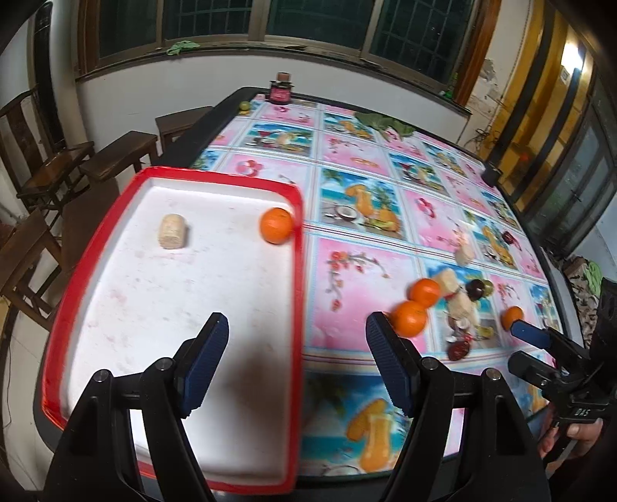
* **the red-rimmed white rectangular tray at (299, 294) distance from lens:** 194 millimeters
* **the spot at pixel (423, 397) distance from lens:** 59 millimeters
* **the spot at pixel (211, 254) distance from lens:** 225 millimeters
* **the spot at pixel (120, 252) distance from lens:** 200 millimeters
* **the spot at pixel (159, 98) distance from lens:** 1101 millimeters
